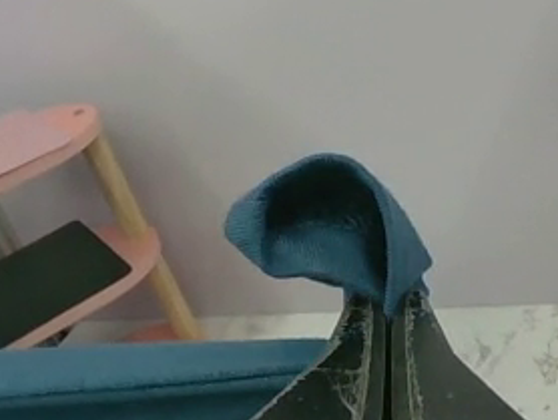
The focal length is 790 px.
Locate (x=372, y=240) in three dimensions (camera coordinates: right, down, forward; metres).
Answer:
(0.018, 0.006, 0.149)

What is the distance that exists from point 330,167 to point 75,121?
78.7 cm

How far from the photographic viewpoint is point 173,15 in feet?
2.949

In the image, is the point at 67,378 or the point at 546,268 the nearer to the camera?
the point at 67,378

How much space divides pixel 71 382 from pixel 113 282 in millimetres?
720

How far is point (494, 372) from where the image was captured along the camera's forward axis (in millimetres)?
857

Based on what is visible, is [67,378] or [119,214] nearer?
[67,378]

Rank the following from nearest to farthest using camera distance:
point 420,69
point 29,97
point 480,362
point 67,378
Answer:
point 67,378 < point 420,69 < point 480,362 < point 29,97

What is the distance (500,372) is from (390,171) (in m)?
0.260

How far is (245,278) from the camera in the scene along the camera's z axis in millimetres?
1086

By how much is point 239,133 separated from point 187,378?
2.526ft

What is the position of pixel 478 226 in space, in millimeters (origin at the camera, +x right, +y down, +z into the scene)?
(235, 19, 901)

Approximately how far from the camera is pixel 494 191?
867 millimetres

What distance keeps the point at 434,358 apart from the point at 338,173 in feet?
0.167

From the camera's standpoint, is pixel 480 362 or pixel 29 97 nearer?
pixel 480 362

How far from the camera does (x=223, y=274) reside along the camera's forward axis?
3.606 ft

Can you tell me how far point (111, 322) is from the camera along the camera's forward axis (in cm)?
117.0

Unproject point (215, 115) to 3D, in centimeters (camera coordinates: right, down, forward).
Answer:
(-7.2, -11.3, 95.5)

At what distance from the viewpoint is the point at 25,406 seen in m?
0.207

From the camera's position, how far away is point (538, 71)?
2.532ft

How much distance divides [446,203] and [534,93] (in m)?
0.176

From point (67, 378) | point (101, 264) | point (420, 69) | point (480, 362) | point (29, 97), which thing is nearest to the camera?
point (67, 378)

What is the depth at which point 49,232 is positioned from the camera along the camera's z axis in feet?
3.480
